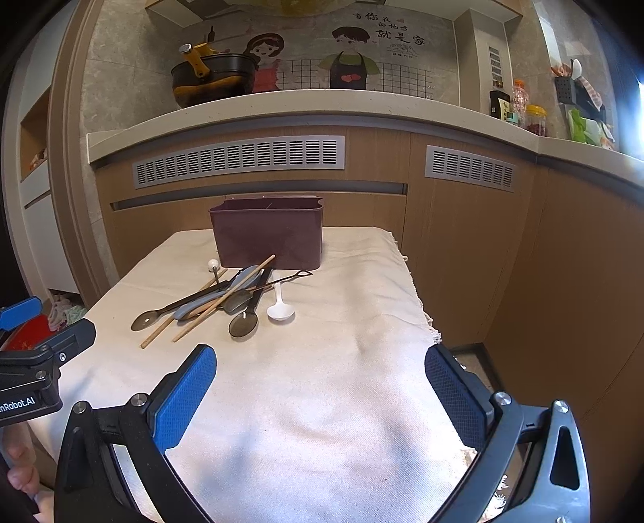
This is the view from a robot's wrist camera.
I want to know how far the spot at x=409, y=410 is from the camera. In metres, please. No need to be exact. 0.18
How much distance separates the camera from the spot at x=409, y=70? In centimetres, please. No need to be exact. 78
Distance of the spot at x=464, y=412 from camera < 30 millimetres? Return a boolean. False
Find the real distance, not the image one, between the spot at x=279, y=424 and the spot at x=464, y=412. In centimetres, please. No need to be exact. 16
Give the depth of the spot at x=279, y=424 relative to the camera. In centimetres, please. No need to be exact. 18
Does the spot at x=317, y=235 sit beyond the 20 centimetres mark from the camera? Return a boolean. True
